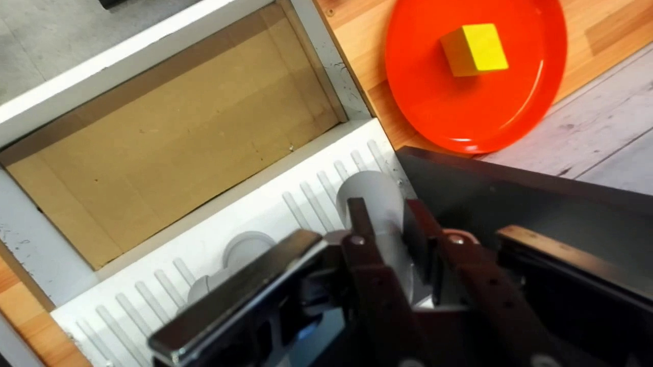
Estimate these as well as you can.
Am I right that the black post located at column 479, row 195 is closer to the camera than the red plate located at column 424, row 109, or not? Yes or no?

Yes.

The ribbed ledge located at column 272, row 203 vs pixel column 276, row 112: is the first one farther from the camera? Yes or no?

No.

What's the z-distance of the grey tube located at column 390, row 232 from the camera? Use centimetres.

In camera coordinates, the grey tube located at column 390, row 232 has a depth of 15.5 cm.

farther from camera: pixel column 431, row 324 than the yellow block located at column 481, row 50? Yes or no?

No.

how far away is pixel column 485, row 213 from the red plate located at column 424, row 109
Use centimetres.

From the red plate located at column 424, row 109 to pixel column 485, row 213 it is 13.4 cm.

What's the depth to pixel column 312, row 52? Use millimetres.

The distance from the camera to pixel column 312, row 52 is 403 mm.

